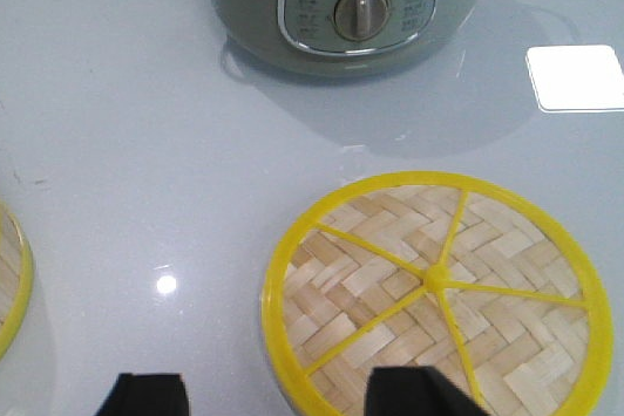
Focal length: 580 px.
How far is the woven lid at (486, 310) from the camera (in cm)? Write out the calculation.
Physical size ≈ 21.8 cm
Endpoints: (263, 318), (607, 307)
Apparent size = sqrt((607 - 263)^2 + (318 - 307)^2) = 344 px
Depth = focal length * physical size / apparent size = 580 * 21.8 / 344 = 36.8 cm
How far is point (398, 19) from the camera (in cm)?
44.0
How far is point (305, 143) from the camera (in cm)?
48.5
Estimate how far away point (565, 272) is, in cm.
37.9
